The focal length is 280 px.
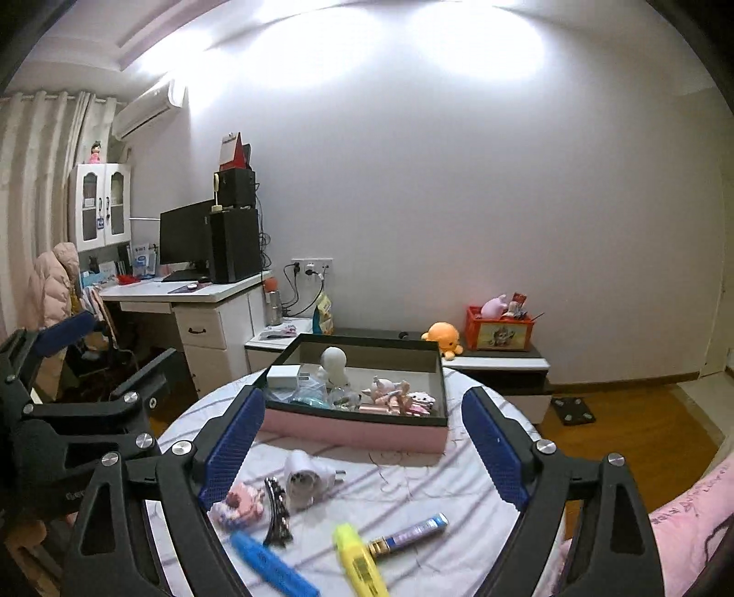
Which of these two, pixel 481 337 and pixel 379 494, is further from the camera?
pixel 481 337

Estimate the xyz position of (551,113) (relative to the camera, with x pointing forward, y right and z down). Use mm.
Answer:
(1001, 1065, -1123)

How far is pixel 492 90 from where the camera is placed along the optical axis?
3.415 ft

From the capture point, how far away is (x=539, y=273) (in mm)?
1314

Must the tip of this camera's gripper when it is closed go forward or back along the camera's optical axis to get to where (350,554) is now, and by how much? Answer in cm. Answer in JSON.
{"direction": "forward", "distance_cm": 5.6}

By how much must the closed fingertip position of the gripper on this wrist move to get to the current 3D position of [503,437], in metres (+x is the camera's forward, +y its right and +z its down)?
(-0.053, 0.044, 0.003)

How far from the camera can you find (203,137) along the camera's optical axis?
1.403m

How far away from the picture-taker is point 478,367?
1.133m

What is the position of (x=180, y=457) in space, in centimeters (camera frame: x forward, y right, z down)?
(6.3, -5.3, 4.2)

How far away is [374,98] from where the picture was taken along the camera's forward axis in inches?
46.68

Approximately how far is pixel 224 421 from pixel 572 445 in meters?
1.606

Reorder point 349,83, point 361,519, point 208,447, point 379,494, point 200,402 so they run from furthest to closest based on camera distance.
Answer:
point 349,83 → point 200,402 → point 379,494 → point 361,519 → point 208,447

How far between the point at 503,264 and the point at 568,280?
0.440 m

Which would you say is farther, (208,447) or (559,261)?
(559,261)

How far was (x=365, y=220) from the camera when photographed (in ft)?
4.630

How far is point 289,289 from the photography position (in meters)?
1.593

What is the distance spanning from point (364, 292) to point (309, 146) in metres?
0.872

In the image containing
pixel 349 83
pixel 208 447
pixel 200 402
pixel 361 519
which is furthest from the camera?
pixel 349 83

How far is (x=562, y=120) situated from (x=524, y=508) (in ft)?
6.040

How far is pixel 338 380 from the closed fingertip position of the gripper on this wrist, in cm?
35.0

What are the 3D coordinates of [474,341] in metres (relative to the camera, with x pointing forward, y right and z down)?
(1.282, 0.545, 0.130)

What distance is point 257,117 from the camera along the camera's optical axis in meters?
1.315

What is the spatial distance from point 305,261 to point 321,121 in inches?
31.63

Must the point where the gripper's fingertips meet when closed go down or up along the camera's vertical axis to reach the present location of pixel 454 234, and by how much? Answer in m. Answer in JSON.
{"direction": "up", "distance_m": 0.444}

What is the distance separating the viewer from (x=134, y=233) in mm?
1751

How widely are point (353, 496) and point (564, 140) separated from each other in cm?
180.7

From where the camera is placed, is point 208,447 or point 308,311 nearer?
point 208,447
